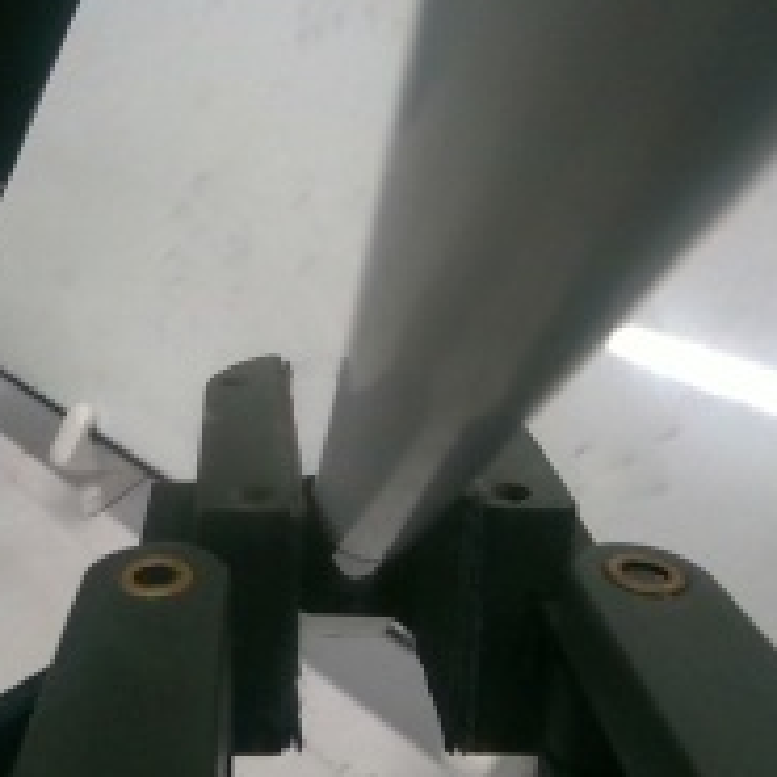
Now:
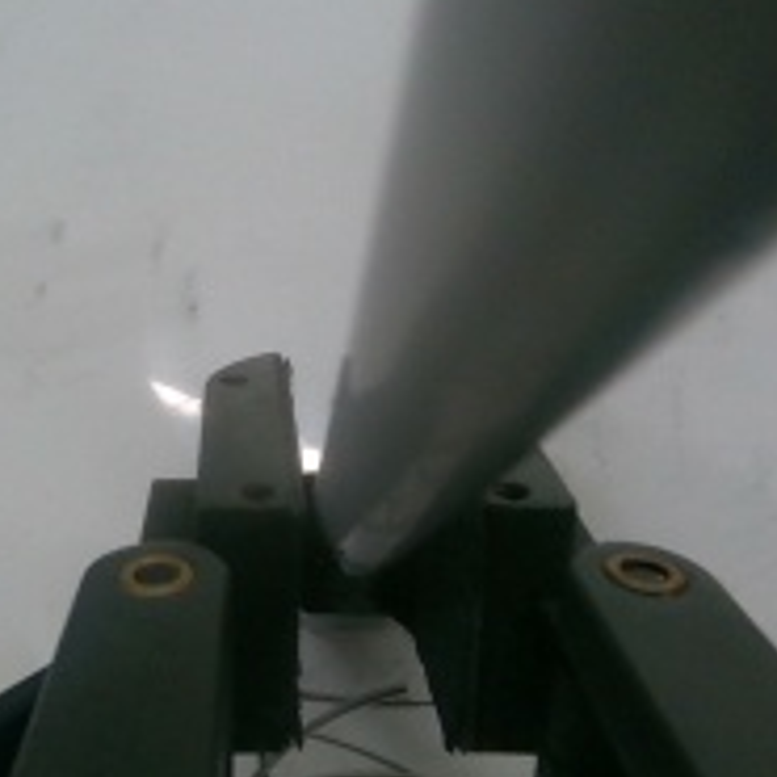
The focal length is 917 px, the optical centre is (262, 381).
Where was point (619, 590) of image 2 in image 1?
on the gripper
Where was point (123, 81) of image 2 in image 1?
out of view
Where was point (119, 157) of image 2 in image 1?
out of view
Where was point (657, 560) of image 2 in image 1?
on the gripper
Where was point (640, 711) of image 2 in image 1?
on the gripper
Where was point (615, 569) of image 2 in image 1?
on the gripper
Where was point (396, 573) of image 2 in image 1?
on the gripper
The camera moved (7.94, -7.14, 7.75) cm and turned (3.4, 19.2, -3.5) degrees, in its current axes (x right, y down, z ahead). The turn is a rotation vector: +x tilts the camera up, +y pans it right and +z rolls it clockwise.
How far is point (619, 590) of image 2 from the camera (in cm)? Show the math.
In image 1: it moves with the camera, so can't triangulate
Depth by eye ≈ 6.9 cm
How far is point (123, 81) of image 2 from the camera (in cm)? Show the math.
In image 1: out of view, so can't triangulate
Depth by eye ≈ 15.9 cm
